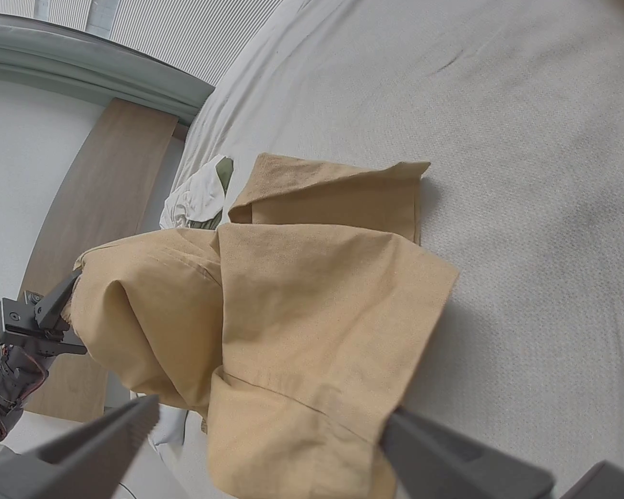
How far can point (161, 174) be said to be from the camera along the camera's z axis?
1084 mm

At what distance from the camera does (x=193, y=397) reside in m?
0.15

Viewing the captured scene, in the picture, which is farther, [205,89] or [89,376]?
[205,89]

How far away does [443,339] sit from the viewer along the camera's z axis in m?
0.13

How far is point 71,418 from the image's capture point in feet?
1.53

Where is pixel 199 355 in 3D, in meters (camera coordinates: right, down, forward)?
(-0.080, 0.077, 0.157)

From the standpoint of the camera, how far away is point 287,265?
0.15 m

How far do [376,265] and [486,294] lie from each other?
6.2 cm

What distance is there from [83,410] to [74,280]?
823 mm

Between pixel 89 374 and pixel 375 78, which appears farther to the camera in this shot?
pixel 89 374

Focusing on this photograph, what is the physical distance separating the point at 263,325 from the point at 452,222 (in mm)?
131

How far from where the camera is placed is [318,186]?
15.5 centimetres

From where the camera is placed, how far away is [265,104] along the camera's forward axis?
0.43m

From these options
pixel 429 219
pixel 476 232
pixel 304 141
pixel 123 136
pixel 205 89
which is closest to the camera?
pixel 476 232

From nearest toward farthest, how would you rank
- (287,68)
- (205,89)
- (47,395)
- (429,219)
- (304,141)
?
(429,219)
(304,141)
(287,68)
(47,395)
(205,89)

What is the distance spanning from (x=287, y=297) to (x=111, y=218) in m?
1.04

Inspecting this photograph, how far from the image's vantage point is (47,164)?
69.6 centimetres

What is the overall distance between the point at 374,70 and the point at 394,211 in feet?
0.57

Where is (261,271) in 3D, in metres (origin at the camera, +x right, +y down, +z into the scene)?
(-0.030, 0.013, 0.148)

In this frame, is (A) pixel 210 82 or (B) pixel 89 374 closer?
(B) pixel 89 374

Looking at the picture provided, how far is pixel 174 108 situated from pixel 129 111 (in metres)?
0.24

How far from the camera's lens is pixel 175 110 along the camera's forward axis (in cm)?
112.5

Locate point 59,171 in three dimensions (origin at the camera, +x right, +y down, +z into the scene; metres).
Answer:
(-1.099, -0.390, 0.735)
